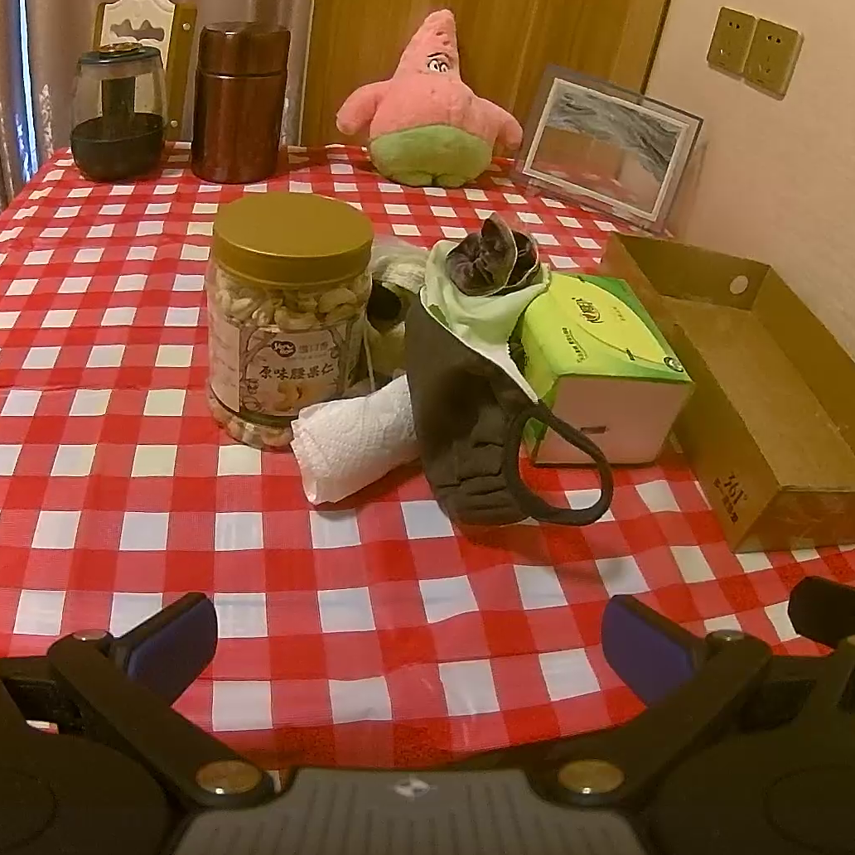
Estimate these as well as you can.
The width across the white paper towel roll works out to 1.9 inches.
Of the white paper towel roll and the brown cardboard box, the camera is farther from the brown cardboard box.
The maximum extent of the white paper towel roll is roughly 2.8 inches.
